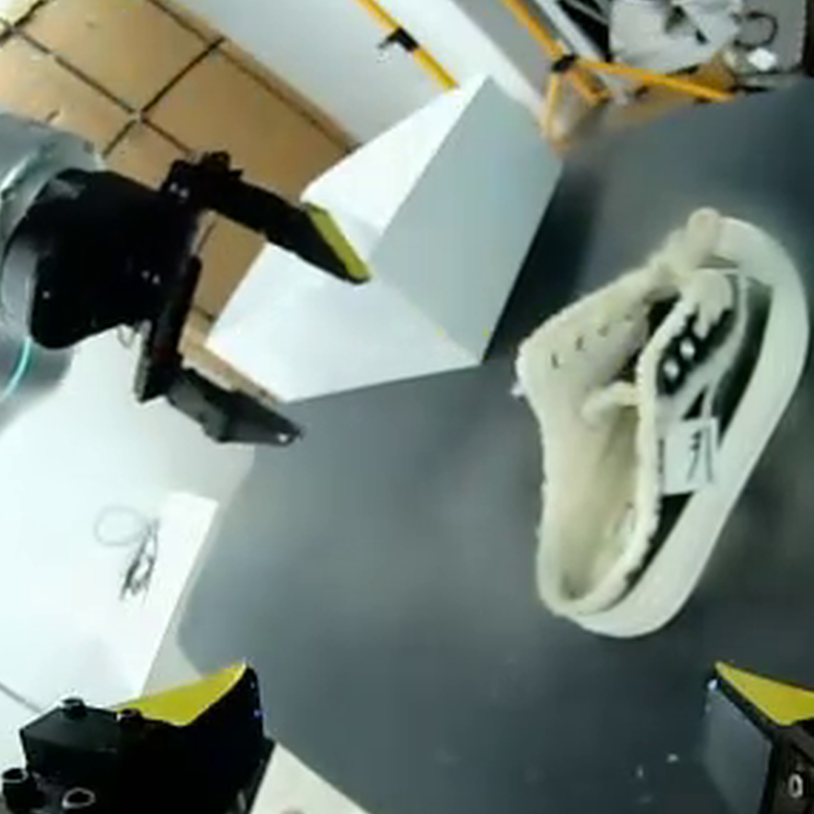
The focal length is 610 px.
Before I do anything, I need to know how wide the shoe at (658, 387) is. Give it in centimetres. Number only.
14.0

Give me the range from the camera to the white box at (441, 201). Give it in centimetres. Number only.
49.2

